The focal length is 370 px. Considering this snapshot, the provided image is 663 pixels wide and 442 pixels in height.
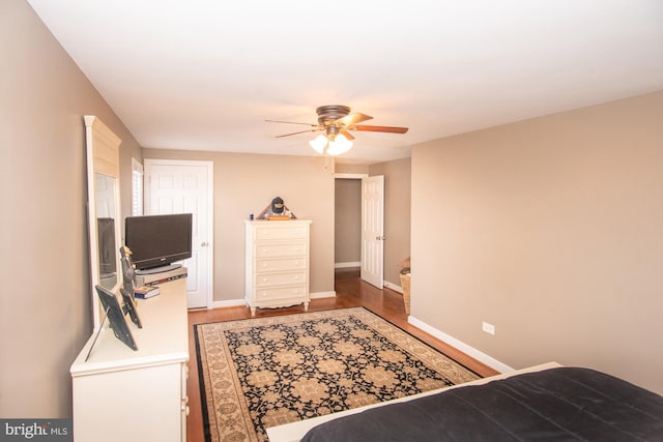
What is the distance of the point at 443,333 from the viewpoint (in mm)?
4215

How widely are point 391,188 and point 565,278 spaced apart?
3935 mm

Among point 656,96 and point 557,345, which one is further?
point 557,345

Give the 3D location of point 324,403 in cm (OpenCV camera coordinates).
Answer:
(-5, 145, 290)

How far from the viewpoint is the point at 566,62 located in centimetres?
186

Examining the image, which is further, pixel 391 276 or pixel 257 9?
pixel 391 276

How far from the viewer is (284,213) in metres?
5.53

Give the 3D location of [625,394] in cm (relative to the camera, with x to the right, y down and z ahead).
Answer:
(144, 85, 179)

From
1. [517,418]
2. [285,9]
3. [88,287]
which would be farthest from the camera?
[88,287]

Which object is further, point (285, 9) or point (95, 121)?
point (95, 121)

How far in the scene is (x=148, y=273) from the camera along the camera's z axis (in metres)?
3.13

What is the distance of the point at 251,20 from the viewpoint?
4.74ft

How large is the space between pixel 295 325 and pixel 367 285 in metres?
2.60

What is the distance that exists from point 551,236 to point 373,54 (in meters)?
2.22

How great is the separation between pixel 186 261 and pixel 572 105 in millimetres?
4868

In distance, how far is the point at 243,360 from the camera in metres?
3.63

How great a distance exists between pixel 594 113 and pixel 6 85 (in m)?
3.34

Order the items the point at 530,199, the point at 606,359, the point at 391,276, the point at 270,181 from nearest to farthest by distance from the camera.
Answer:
1. the point at 606,359
2. the point at 530,199
3. the point at 270,181
4. the point at 391,276

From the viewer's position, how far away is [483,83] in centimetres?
219

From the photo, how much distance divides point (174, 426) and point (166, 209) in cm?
389

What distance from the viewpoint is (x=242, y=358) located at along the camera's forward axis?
368 cm

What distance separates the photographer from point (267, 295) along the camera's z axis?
521cm

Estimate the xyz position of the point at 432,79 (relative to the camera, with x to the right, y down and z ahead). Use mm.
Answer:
(582, -818, 2109)
